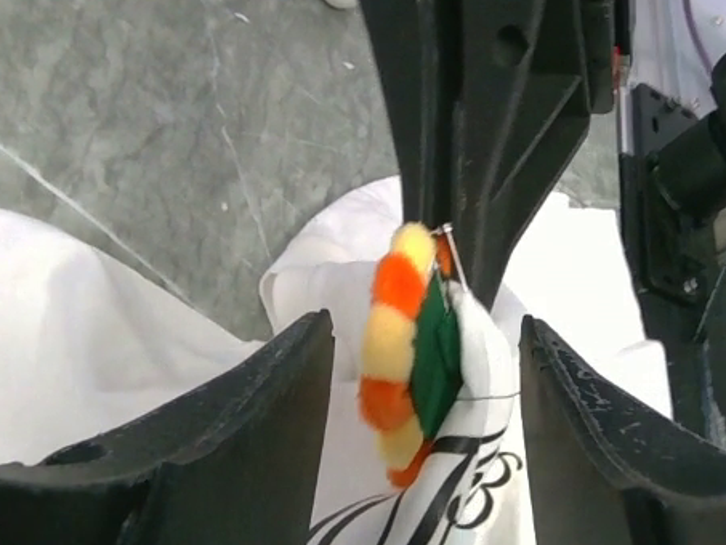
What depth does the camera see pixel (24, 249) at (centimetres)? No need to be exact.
about 30 cm
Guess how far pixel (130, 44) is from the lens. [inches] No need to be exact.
about 15 in
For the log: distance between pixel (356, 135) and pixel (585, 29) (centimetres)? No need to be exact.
about 23 cm
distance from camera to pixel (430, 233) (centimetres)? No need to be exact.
about 18 cm
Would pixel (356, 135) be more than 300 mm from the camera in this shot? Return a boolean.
true
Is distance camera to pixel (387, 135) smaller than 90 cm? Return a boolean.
true
